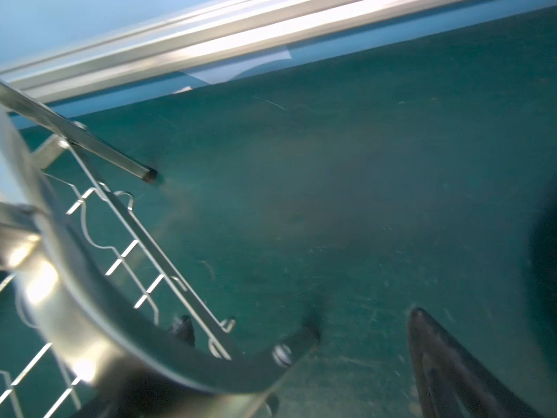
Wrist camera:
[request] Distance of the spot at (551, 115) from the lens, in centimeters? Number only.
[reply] 17.3
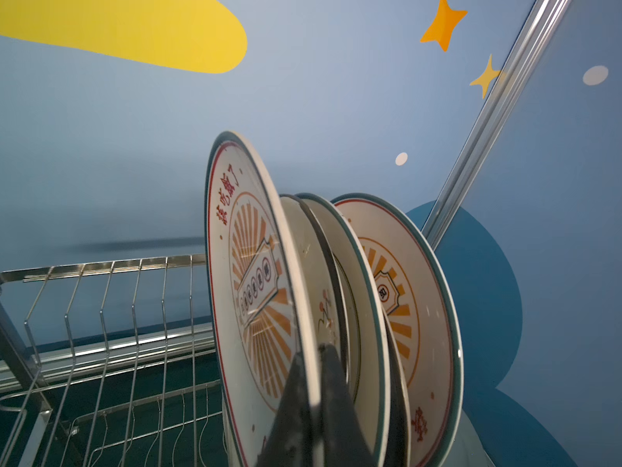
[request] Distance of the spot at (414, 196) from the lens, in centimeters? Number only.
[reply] 56.6
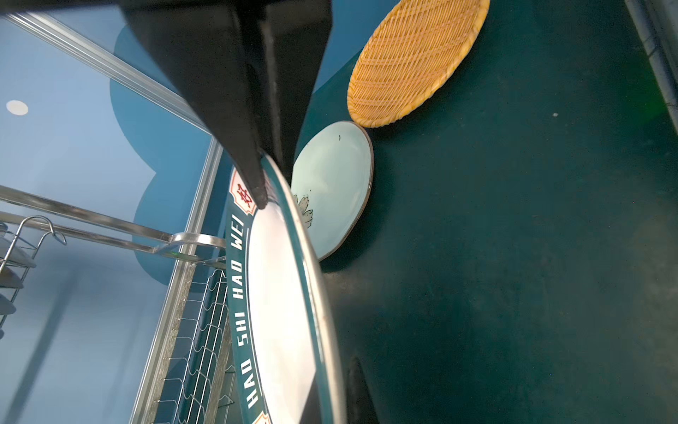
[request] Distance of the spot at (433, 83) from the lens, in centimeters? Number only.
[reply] 24.4
